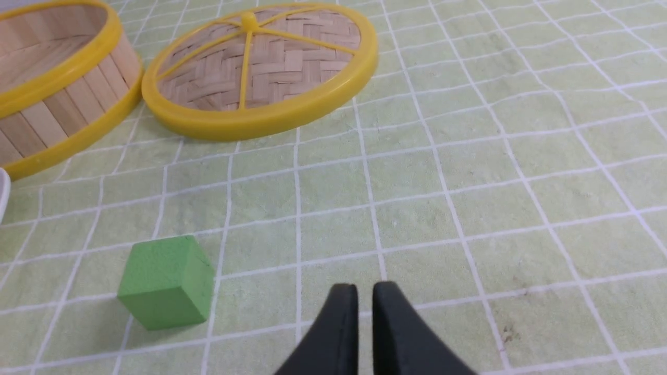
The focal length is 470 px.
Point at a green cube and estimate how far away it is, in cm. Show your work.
Pixel: (165, 289)
Opposite edges: (118, 290), (213, 276)
Size in the image = sqrt((213 - 118)**2 + (290 - 276)**2) = 96 px
Physical size ~ 5.2 cm
Depth = focal length * physical size / size in the image = 470 * 5.2 / 96 = 25.5 cm
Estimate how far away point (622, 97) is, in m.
0.347
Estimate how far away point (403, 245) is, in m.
0.282
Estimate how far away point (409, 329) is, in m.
0.090
